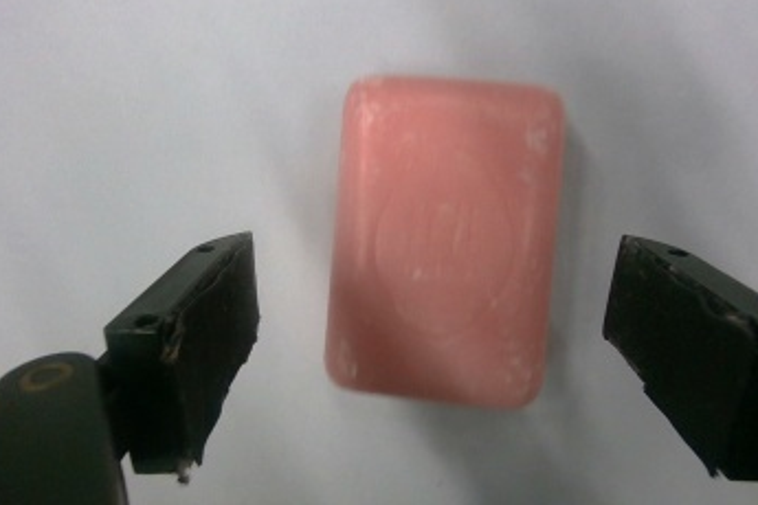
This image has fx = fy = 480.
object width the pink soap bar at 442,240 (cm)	5.1
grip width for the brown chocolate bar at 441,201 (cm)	no brown chocolate bar in view
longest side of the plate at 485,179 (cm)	not in this picture
